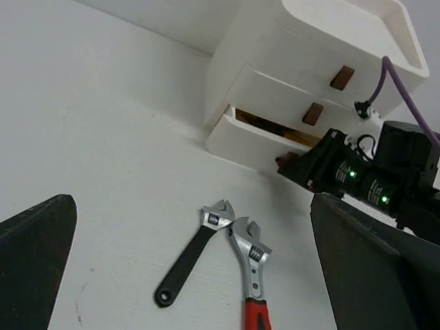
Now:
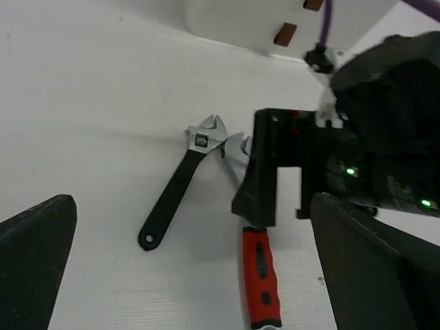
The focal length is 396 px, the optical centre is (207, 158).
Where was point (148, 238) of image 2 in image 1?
[163, 296]
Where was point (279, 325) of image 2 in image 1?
out of view
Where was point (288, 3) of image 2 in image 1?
[290, 117]
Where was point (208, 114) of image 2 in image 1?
[220, 199]
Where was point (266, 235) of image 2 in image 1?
[266, 307]
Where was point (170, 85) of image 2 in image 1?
[189, 171]
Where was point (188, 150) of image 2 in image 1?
[201, 226]
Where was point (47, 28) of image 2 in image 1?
[95, 115]
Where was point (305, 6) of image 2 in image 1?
[303, 121]
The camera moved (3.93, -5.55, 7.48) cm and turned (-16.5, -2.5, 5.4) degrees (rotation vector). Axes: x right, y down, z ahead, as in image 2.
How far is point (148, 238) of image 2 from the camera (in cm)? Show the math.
Match in image 1: (163, 296)
Lens distortion: small
Without the rotation = (163, 296) rotated by (16.5, 2.5, -5.4) degrees = (190, 179)
Parallax in y = 179 - 238 = -59 px
Pixels from centre = 179 - 158 = 21 px
Depth = (focal length * move down - pixels from centre * move ahead) / parallax = (396 * (-5.55) - 21 * 7.48) / (-59) = (-2197.8 - 157.08) / (-59) = -2354.88 / (-59) = 39.9 cm
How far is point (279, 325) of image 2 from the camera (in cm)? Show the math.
Match in image 1: out of view, so can't triangulate
Depth by eye: about 40.4 cm
